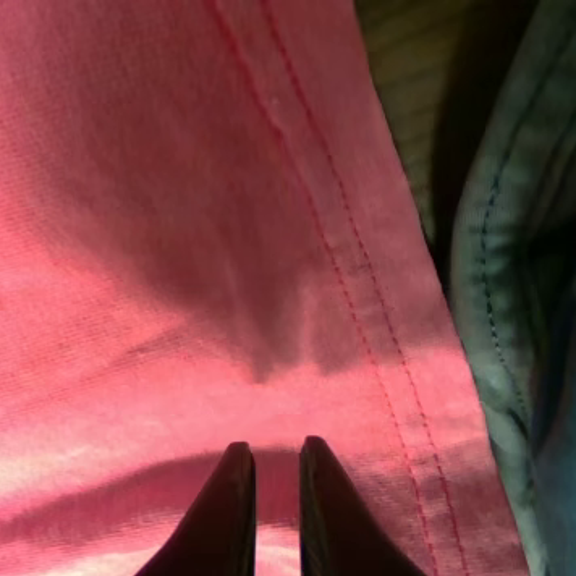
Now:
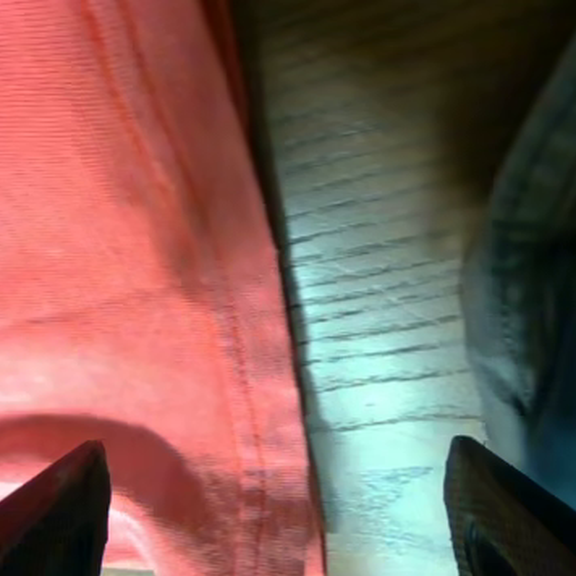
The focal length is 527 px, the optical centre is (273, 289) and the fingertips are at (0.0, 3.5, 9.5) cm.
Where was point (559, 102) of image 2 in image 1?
[523, 96]
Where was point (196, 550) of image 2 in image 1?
out of view
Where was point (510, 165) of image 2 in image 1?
[481, 168]
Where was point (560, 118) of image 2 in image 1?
[527, 113]
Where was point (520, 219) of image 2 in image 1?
[497, 222]
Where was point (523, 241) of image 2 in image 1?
[502, 245]
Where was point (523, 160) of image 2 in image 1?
[494, 162]
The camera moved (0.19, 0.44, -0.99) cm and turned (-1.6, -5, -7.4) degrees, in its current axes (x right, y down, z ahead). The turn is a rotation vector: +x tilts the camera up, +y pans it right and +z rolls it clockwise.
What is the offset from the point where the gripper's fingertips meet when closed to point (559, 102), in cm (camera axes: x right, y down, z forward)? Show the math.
In image 1: (523, 96)
Lens distortion: small
Corrected for the turn = (523, 96) rotated by (1.6, 5, 7.4) degrees = (610, 108)
Shift in x = 610 - 559 = 51 px
Pixels from centre = 610 - 273 = 337 px
Depth = (focal length * move right - pixels from centre * move ahead) / shift = (527 * 0.19 - 337 * (-0.99)) / 51 = (100.13 - (-333.63)) / 51 = 433.76 / 51 = 8.5 cm
Right of the camera = (x - centre x) * depth / focal length = (559 - 273) * 8.5 / 527 = 4.6 cm
Down from the camera = (y - centre y) * depth / focal length = (102 - 289) * 8.5 / 527 = -3.0 cm
From the fingertips = (right, down, depth) - fingertips = (4.6, -3.0, 8.5) - (0.0, 3.5, 9.5) = (4.6, -6.5, -1.0) cm
Is that point where the fingertips would close? no
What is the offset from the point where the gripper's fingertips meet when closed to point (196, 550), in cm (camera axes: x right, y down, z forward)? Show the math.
In image 1: out of view, so can't triangulate
Estimated depth ≈ 15.9 cm
Right of the camera = (x - centre x) * depth / focal length = (196 - 273) * 15.9 / 527 = -2.3 cm
Down from the camera = (y - centre y) * depth / focal length = (550 - 289) * 15.9 / 527 = 7.9 cm
From the fingertips = (right, down, depth) - fingertips = (-2.3, 7.9, 15.9) - (0.0, 3.5, 9.5) = (-2.3, 4.4, 6.4) cm
Is that point where the fingertips would close? no
